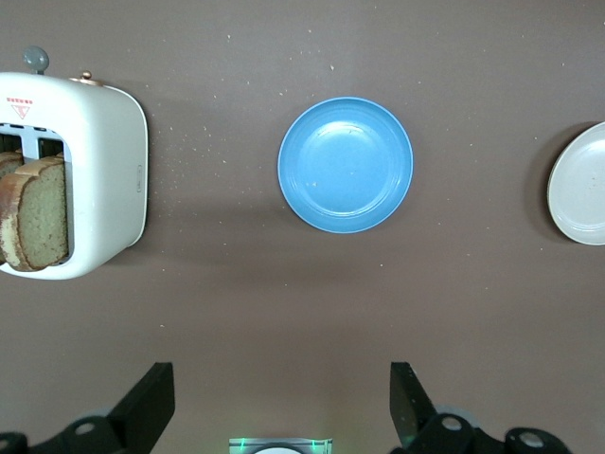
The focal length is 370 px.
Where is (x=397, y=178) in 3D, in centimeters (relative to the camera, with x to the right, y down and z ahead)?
(14.3, -7.3, 55.3)

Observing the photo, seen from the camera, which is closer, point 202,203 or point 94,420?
point 94,420

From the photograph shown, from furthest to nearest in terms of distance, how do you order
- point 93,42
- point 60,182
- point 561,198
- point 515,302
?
point 515,302 > point 561,198 > point 93,42 > point 60,182

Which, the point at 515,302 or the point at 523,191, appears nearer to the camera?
the point at 523,191

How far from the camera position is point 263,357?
25.21 inches

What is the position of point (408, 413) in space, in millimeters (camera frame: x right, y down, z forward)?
(35, 61, 119)

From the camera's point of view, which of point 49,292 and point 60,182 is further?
point 49,292

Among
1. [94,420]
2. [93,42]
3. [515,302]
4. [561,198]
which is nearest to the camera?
[94,420]

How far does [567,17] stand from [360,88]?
0.312 metres

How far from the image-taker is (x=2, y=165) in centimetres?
36.1

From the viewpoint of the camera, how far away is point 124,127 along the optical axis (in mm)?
453

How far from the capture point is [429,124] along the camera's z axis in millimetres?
551

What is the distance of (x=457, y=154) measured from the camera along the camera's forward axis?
0.565m

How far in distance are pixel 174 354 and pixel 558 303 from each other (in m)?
0.680

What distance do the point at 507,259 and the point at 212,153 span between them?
1.679 feet

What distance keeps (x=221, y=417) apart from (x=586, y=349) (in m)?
0.687

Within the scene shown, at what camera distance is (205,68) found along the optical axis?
1.695ft

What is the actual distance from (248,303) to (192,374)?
0.560 feet

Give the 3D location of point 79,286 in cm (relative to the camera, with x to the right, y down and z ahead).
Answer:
(-36.2, 9.7, 59.2)

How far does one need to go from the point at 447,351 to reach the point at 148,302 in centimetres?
52.8

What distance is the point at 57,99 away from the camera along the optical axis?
1.216ft

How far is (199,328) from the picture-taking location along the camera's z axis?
0.620 metres

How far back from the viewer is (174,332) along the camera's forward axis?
2.035 ft
